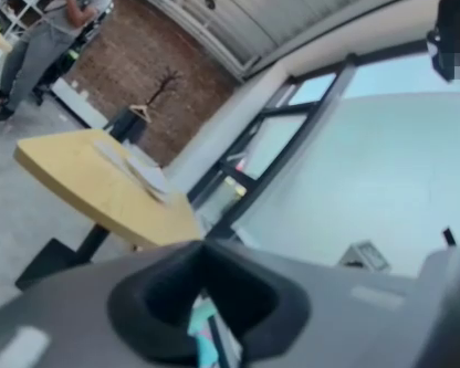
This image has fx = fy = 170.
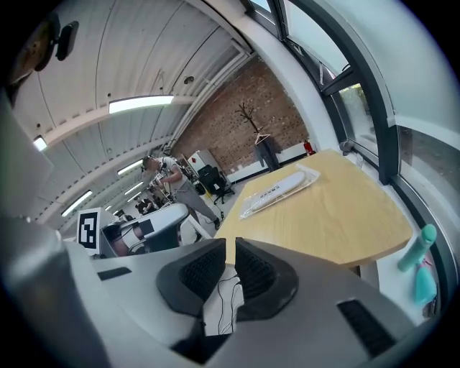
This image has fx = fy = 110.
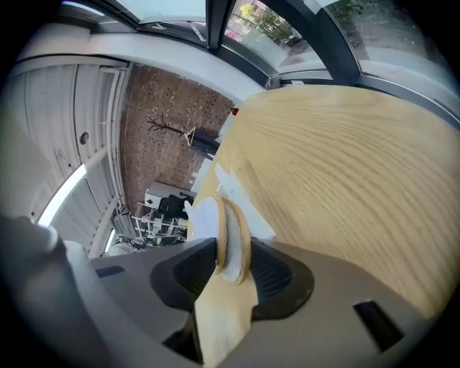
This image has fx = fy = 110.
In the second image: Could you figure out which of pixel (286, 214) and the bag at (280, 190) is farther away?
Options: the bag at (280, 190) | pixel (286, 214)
the bag at (280, 190)
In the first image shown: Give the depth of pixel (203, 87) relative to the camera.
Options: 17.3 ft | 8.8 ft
8.8 ft
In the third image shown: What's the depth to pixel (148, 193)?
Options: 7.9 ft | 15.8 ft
7.9 ft
